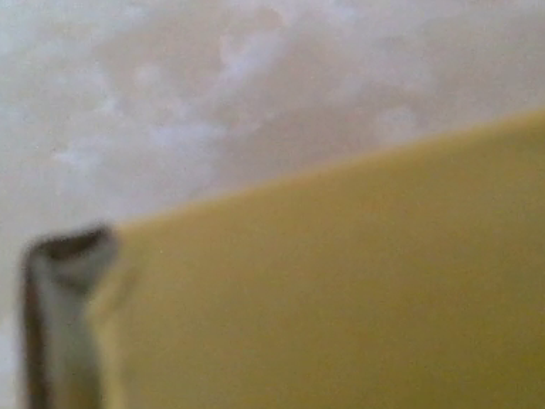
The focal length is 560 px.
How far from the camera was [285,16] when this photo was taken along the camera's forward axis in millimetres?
182

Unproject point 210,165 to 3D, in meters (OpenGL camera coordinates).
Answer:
(-0.018, 0.011, -0.168)

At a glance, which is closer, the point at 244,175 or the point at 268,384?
the point at 268,384

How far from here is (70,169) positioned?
17.5 cm

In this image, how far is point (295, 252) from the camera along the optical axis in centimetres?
14.7

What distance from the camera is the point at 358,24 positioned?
177 mm

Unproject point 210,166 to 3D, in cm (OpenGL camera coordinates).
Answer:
(-1.8, 1.1, -16.8)

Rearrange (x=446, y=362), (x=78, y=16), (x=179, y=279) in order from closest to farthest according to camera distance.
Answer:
(x=446, y=362), (x=179, y=279), (x=78, y=16)

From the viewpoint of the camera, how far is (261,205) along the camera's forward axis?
0.157 m

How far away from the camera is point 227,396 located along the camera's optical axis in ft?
0.435

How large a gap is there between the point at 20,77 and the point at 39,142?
0.087ft

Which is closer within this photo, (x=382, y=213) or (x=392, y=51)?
(x=382, y=213)

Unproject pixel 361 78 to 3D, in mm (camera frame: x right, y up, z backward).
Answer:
(27, 38, -170)

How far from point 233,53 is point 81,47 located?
0.052 meters

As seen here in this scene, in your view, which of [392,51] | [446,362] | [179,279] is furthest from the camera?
[392,51]

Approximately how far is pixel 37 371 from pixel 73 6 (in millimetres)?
121

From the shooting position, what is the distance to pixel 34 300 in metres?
0.162

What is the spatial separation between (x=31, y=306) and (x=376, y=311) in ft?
0.320

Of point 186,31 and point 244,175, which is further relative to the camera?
point 186,31

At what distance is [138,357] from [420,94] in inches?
4.27

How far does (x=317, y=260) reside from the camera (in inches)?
5.70

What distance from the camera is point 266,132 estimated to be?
169mm
